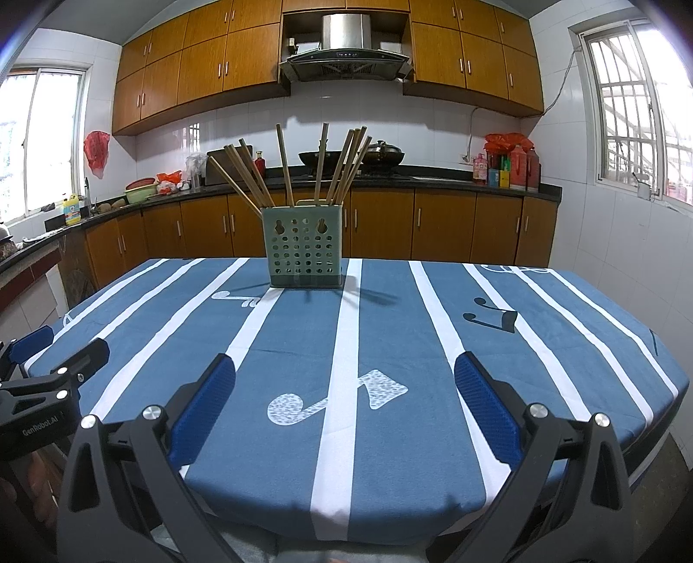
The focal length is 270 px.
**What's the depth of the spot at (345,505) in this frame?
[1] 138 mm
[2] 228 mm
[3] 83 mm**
1

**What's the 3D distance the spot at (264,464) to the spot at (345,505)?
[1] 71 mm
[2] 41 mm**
1

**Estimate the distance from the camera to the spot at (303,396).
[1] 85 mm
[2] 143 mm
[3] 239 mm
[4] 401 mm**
3

